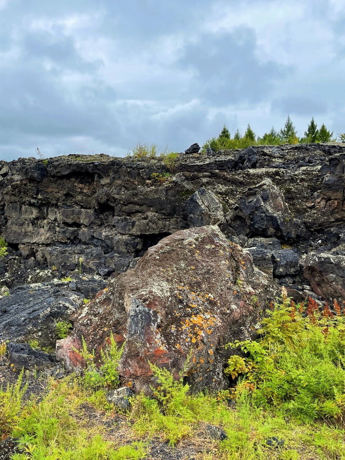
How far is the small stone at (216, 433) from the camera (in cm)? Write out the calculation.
Endpoints: (206, 430), (227, 435)
Actual size ≈ 22.7 cm
Size in the image = √((227 - 206)² + (435 - 430)²) = 22 px
Focal length ≈ 340 px
Distance from the camera = focal length · actual size / size in the image = 340 · 22.7 / 22 = 350.8 cm
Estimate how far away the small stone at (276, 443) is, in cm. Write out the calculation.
Endpoints: (265, 441), (284, 443)
Actual size ≈ 20.0 cm
Size in the image = √((284 - 265)² + (443 - 441)²) = 19 px
Distance from the camera = focal length · actual size / size in the image = 340 · 20.0 / 19 = 357.9 cm
